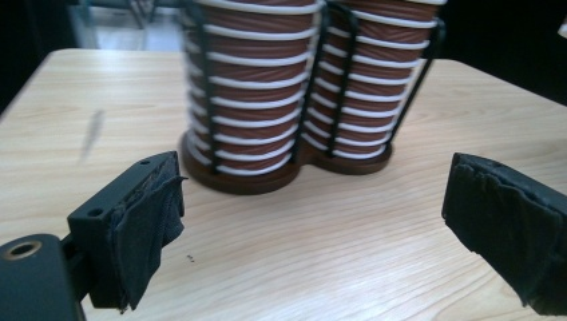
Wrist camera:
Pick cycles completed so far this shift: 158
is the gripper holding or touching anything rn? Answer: Nothing, the jaws are open and empty
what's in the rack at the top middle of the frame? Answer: Stacks of brown cups with white rims
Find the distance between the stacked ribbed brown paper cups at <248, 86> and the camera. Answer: 17.8cm
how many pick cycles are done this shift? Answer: 158 pick cycles
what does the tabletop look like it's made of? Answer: It looks like light wood or a wood-grain laminate.
